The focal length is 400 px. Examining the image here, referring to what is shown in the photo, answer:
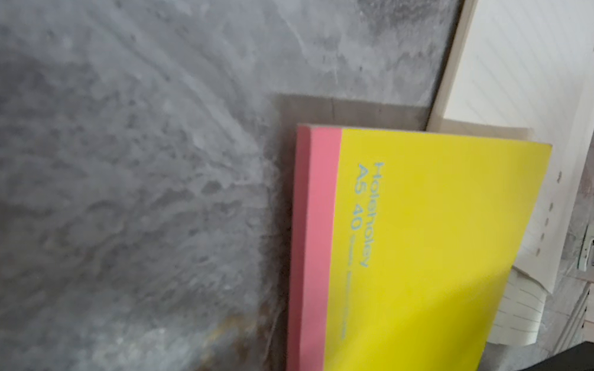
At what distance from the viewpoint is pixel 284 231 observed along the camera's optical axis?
0.096 m

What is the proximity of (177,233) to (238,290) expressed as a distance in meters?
0.020

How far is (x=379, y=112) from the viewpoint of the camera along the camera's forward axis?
0.386 feet

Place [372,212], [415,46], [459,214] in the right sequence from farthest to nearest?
[459,214], [415,46], [372,212]

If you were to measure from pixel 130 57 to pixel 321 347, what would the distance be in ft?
0.249

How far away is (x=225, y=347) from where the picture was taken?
88 millimetres

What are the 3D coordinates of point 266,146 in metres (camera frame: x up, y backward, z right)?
(0.008, -0.090, -0.006)

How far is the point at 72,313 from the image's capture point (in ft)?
0.217

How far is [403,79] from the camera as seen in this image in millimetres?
124

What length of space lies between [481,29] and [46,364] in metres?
0.156

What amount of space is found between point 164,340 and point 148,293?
10 millimetres

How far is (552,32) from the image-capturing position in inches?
7.90

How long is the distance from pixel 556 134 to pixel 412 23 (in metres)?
0.178

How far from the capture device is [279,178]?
0.306ft

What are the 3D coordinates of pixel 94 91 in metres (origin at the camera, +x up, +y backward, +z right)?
(0.013, -0.065, -0.030)

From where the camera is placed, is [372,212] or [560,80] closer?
[372,212]

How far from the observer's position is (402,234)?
12.2 centimetres

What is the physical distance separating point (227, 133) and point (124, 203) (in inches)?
0.91

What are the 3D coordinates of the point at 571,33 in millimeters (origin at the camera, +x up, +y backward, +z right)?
(83, -225, 162)

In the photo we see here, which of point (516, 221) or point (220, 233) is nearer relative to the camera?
point (220, 233)

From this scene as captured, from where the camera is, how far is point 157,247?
0.245ft

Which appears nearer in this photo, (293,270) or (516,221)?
(293,270)

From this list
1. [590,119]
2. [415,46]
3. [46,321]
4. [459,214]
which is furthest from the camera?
[590,119]
